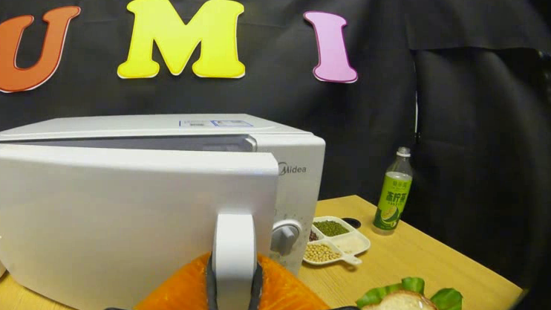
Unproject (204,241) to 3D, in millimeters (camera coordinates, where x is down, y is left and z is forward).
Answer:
(55, 38, 120)

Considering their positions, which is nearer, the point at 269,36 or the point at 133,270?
the point at 133,270

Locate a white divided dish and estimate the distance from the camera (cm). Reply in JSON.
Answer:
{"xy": [337, 240], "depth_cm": 40.6}

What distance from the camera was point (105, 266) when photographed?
10.7 centimetres

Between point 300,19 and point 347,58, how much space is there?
206 mm

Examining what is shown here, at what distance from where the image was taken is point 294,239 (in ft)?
0.770

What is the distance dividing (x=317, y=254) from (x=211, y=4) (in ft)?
2.401

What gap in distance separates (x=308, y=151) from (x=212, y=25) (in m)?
0.554

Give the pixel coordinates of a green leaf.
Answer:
[450, 300]

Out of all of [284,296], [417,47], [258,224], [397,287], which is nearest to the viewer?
[284,296]

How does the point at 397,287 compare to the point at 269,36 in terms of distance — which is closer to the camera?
the point at 397,287

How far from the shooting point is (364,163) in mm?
776

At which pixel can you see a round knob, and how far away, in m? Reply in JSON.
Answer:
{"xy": [285, 235], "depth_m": 0.226}

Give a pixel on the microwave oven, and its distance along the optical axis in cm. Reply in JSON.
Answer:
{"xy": [148, 203], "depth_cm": 10.5}

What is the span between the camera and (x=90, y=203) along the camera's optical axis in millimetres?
95

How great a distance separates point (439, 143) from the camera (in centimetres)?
71.4

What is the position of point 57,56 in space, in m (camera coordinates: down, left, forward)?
(-0.292, 0.538, 0.358)

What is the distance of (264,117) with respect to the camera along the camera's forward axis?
2.123 ft

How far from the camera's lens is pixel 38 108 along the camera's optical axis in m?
0.356

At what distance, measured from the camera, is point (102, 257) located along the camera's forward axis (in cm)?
10.5

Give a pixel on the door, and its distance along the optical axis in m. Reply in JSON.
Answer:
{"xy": [112, 217], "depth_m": 0.101}

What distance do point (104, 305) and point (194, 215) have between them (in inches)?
5.55

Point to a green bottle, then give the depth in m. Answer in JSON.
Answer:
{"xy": [393, 192], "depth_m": 0.411}
